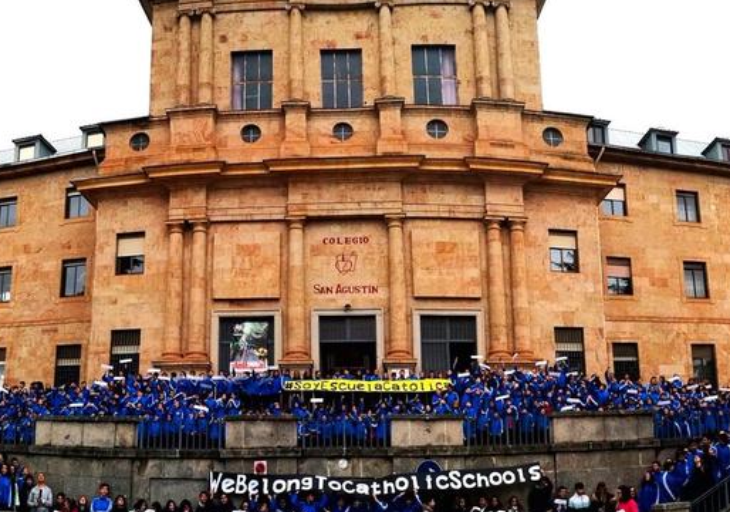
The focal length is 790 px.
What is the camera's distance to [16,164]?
124 ft

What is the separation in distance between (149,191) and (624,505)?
20.4 metres

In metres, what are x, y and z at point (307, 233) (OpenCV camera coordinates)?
(-2.10, -0.80, 28.77)

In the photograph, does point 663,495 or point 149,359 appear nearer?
point 663,495

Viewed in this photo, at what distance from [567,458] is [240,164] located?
15.7 meters

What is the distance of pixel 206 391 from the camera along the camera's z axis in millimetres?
23250

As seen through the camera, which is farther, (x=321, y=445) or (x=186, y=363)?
(x=186, y=363)

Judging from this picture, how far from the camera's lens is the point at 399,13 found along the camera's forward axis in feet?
103

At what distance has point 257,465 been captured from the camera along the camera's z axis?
1870cm

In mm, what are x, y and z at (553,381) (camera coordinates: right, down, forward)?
(5446, 3644, 23151)

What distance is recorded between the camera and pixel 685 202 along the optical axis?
37.9 m

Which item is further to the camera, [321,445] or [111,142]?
[111,142]

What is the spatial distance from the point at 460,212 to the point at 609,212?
10363mm

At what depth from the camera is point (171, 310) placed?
93.1ft

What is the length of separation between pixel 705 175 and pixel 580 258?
11.8m

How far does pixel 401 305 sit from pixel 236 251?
6.37 metres

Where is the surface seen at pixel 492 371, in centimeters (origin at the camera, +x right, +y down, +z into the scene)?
(402, 367, 2525)

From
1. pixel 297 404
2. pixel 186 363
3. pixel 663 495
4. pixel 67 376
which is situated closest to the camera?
pixel 663 495

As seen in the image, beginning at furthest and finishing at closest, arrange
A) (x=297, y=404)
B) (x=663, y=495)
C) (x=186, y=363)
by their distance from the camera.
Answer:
(x=186, y=363) > (x=297, y=404) > (x=663, y=495)

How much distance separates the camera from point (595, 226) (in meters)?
30.7

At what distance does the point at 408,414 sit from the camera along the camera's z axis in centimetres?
1929

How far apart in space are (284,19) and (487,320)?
1430 cm

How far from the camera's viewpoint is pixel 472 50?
103ft
